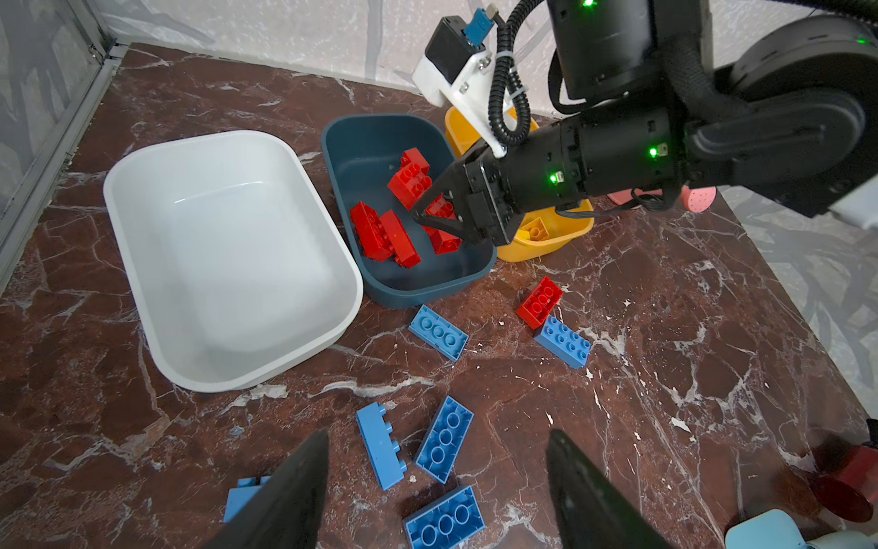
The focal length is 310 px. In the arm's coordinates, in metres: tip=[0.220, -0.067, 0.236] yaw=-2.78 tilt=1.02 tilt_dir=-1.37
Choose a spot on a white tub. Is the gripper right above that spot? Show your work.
White tub: pixel (247, 375)
Going straight down, the gripper lands at: (374, 462)
Offset right in the picture ≈ -0.104 m
Offset up in the picture ≈ 0.053 m
Picture right, in the arm's axes = (cos(yaw), sin(yaw)) = (cos(-2.78), sin(-2.78)) = (-0.935, -0.354)
Picture up, in the arm's axes = (-sin(yaw), cos(yaw)) = (0.354, -0.935)
Move = offset right × picture right + offset up × picture up = -0.104 × (-0.935, -0.354) + 0.053 × (0.354, -0.935) = (0.116, -0.013) m
Goal = tip + move = (0.220, -0.067) + (0.116, -0.013) = (0.336, -0.080) m
Length of the move = √(0.116² + (-0.013)²) = 0.117 m
Lined up (within 0.02 m)? 0.117 ≥ 0.02, so no
